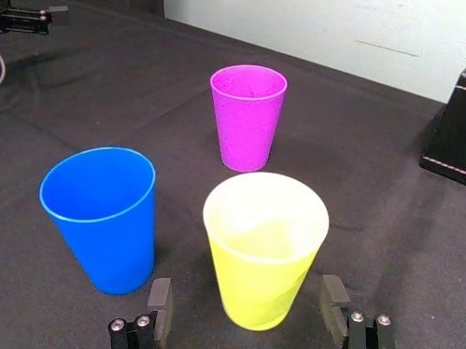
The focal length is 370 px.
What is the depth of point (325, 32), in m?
0.770
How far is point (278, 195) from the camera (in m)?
0.216
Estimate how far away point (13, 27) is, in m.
0.375
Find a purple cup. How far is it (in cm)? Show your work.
Pixel: (245, 115)
Opposite edges: (216, 118), (277, 118)
Size in pixels = 277 - 216 = 61 px
Actual size: about 5.2 cm
Depth = focal length * actual size / size in pixels = 370 * 5.2 / 61 = 31.5 cm
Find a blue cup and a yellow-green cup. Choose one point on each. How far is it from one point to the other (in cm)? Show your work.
Blue cup: at (98, 194), depth: about 24.7 cm
Yellow-green cup: at (266, 219), depth: about 22.8 cm
Gap across the image: about 11.2 cm
Depth gap = 24.7 - 22.8 = 1.9 cm
Total distance = sqrt(gap across the image^2 + depth gap^2) = sqrt(11.2^2 + 1.9^2) = 11.4 cm
